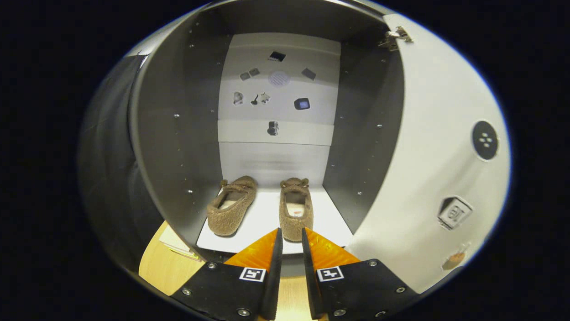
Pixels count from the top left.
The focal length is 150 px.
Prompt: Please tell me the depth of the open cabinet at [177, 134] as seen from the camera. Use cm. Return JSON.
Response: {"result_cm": 20.1}

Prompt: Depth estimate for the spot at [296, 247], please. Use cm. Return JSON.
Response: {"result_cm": 24.0}

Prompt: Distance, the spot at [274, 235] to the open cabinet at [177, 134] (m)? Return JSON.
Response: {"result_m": 0.230}

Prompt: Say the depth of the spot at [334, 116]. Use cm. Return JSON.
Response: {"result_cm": 41.1}

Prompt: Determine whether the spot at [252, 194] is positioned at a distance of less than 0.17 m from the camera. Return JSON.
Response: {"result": false}

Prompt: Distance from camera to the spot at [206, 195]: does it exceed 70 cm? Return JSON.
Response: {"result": false}

